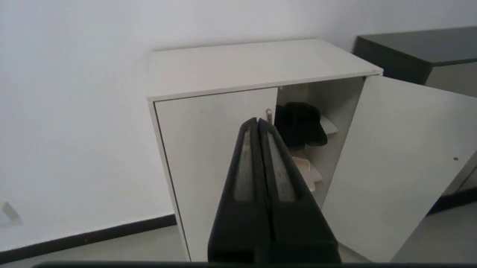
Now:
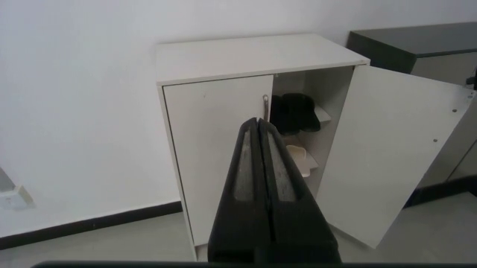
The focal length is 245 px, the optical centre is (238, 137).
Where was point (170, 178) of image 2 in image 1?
[166, 190]
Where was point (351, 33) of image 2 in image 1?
[358, 38]
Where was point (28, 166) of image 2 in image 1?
[13, 181]
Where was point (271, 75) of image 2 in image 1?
[275, 88]
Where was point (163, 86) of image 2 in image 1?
[155, 102]
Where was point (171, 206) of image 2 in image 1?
[165, 220]
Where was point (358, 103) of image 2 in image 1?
[368, 115]
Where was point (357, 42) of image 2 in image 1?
[365, 48]
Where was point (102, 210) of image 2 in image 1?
[94, 224]
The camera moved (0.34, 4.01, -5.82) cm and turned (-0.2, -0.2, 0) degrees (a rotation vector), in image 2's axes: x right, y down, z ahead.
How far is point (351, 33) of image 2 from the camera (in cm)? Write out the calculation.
In image 1: (358, 38)
Lens distortion: small
Corrected for the turn = (358, 38) rotated by (0.2, 0.2, 0) degrees = (359, 37)
Disparity in x = 359 - 351 = 8 px, too small to triangulate
Depth: about 90.9 cm
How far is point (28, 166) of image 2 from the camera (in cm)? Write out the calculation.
In image 1: (13, 181)
Lens distortion: small
Corrected for the turn = (13, 181) rotated by (0.2, 0.2, 0) degrees = (15, 180)
Disparity in y = 180 - 166 = 14 px
Pixels from centre = 180 - 137 = 43 px
Depth = (focal length * move down - pixels from centre * move ahead) / disparity = (245 * 4.01 - 43 * (-5.82)) / 14 = (982.45 - (-250.26)) / 14 = 1232.71 / 14 = 88.1 cm
